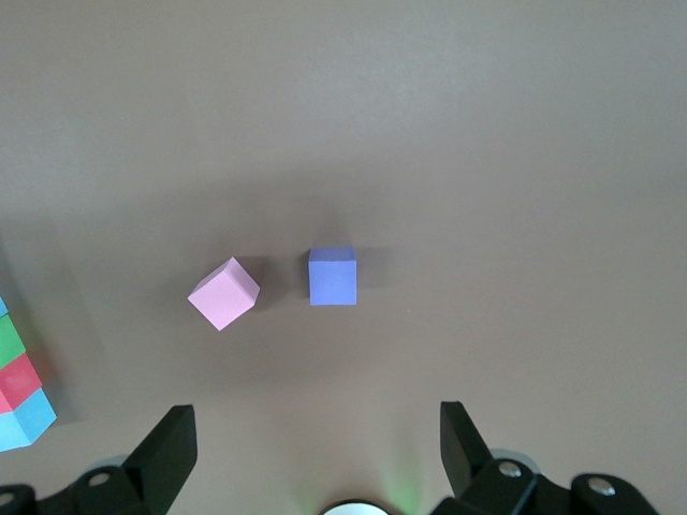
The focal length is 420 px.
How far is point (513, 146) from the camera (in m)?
0.54
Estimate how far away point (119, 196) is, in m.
0.54
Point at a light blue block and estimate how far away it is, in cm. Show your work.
Location: (333, 265)
Edge pixels: (332, 248), (332, 304)
Span in pixels = 304 - 248 = 56 px
Actual span ≈ 7.5 cm
Distance from the camera = focal length × actual span / span in pixels = 420 × 7.5 / 56 = 56.2 cm
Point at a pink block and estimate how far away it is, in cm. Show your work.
Location: (228, 292)
Edge pixels: (203, 314), (248, 275)
Span in pixels = √((248 - 203)² + (314 - 275)²) = 60 px
Actual span ≈ 7.7 cm
Distance from the camera = focal length × actual span / span in pixels = 420 × 7.7 / 60 = 53.9 cm
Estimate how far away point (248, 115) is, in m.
0.52
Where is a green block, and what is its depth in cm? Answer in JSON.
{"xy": [13, 349], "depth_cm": 58.3}
